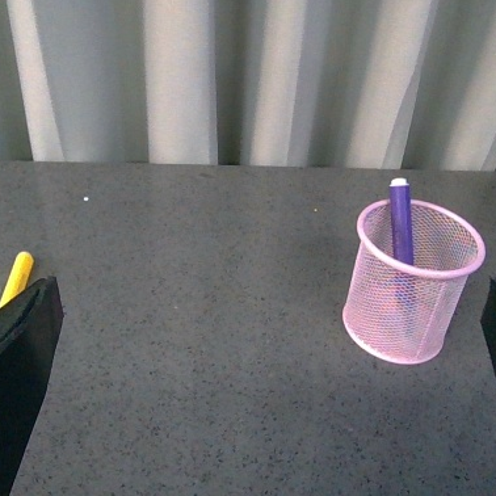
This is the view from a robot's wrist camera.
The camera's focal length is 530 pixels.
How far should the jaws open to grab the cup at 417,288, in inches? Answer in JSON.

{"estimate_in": 3.0}

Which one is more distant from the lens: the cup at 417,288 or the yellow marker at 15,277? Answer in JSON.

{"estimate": "yellow marker"}

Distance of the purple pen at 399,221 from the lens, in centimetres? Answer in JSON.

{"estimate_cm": 40.2}

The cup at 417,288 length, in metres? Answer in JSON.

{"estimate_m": 0.125}

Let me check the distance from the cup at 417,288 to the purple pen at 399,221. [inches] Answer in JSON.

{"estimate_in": 2.5}

